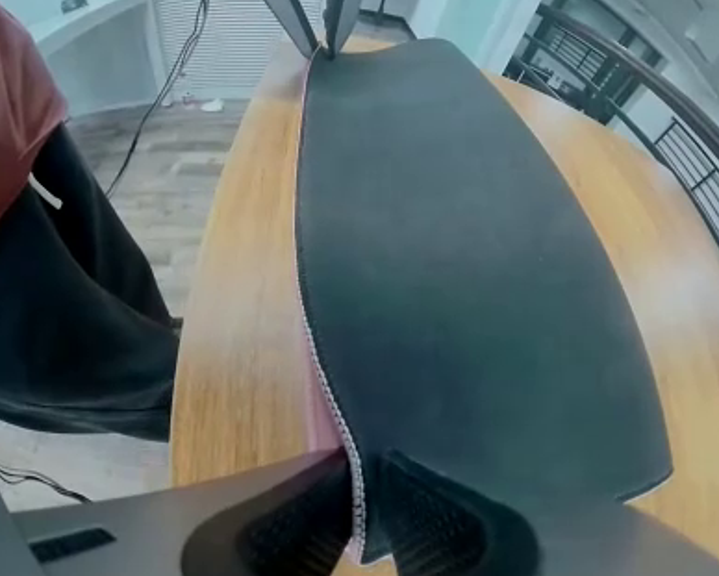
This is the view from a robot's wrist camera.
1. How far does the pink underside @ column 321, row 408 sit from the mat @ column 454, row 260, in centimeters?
10.7
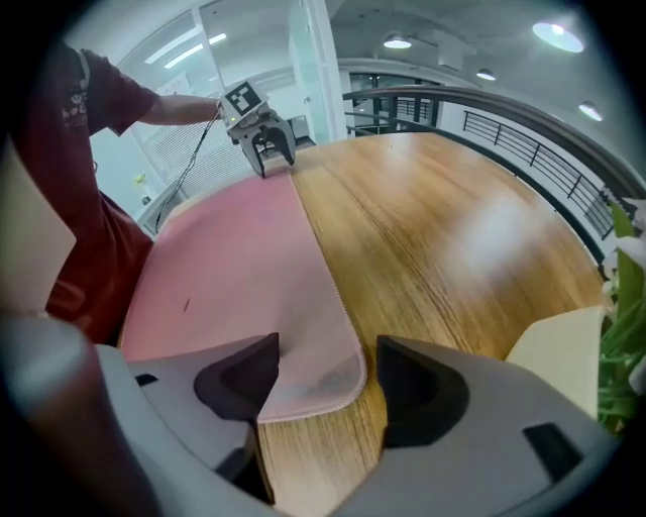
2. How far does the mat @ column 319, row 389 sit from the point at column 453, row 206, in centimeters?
27.6
